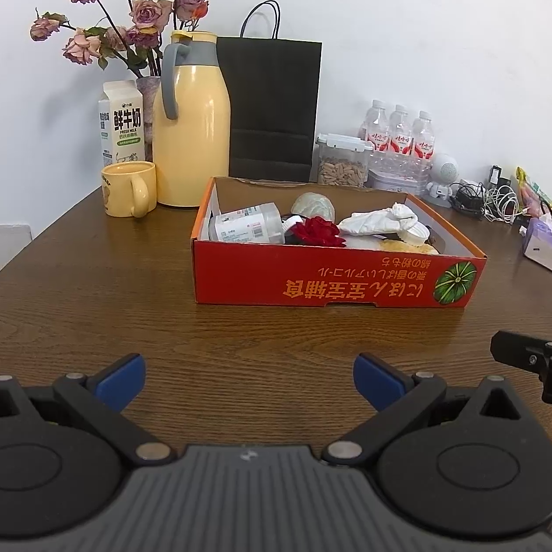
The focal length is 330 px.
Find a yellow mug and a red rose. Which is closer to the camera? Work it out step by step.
Yellow mug: pixel (129, 187), depth ≈ 47.6 cm
Red rose: pixel (316, 230), depth ≈ 34.8 cm
Comparison: 34.8 < 47.6
Closer: red rose
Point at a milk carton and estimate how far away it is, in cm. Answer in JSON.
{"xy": [122, 131], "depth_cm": 55.0}
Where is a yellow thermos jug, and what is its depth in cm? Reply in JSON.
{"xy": [192, 102], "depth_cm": 46.2}
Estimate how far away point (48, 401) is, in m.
0.077
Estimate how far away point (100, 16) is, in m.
0.545
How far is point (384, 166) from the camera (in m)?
0.688
